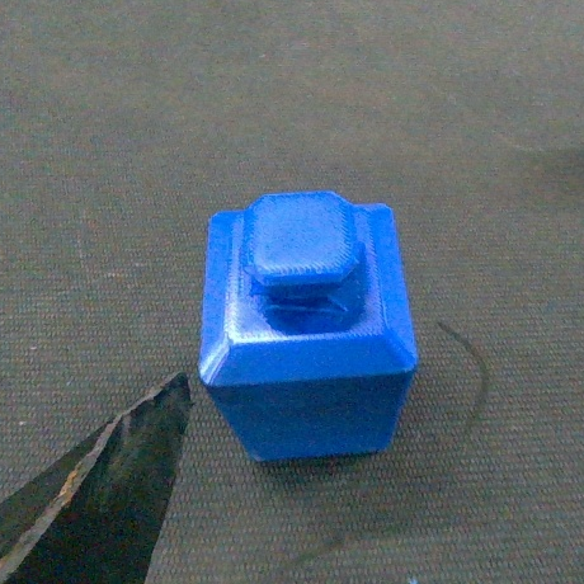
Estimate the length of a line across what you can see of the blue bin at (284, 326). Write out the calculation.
Real span ≈ 4.4 cm
Edge pixels: (201, 333), (410, 316)
Span in the image = √((410 − 201)² + (333 − 316)²) = 210 px
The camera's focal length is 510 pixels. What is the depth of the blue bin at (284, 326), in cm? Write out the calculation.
Distance from the camera = focal length × real span ÷ span in the image = 510 × 4.4 ÷ 210 = 10.7 cm
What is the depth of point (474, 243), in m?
0.217
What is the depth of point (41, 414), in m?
0.173
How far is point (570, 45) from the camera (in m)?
0.306
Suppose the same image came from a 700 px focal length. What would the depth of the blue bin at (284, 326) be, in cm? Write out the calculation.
Distance from the camera = focal length × real span ÷ span in the image = 700 × 4.4 ÷ 210 = 14.7 cm
